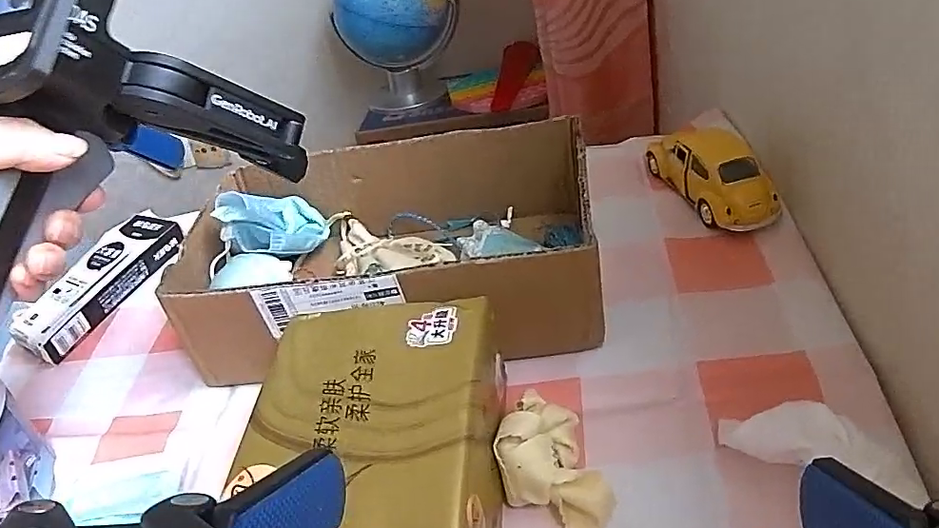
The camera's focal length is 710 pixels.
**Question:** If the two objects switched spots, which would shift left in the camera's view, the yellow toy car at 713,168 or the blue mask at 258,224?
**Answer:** the yellow toy car

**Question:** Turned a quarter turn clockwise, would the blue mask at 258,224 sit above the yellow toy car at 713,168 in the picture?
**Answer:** yes

